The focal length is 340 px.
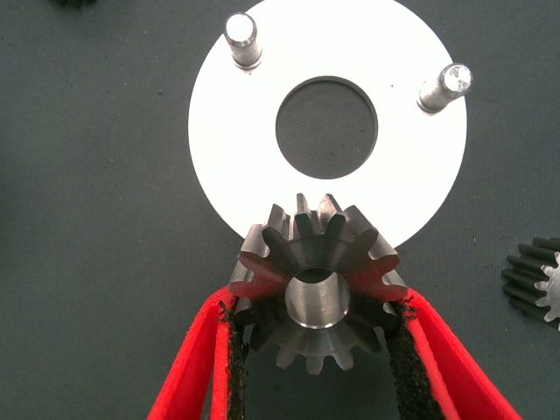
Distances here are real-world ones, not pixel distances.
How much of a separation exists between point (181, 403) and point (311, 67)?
0.501 ft

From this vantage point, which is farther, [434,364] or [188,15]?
[188,15]

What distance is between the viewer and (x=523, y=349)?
0.18m

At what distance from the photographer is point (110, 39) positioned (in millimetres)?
174

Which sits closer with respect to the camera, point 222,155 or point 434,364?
point 434,364

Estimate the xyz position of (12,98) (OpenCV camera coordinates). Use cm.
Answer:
(-14.3, -6.3, 17.7)

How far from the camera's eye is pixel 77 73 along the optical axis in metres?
0.17

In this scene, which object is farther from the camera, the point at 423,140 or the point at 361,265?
the point at 423,140

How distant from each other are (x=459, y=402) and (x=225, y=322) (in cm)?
5.1

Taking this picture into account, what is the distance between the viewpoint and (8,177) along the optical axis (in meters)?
0.18

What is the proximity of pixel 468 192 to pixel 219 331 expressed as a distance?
15.4 centimetres

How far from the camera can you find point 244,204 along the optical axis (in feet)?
0.56

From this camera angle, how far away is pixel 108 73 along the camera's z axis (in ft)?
0.57

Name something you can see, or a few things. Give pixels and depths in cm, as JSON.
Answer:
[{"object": "silver disc", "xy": [220, 131], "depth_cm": 16.9}]

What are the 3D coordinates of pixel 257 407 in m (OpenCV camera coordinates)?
(-0.014, 0.106, 0.186)

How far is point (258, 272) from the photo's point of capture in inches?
3.03

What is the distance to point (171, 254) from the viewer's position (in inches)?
7.09

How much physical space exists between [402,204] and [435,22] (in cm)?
9.4
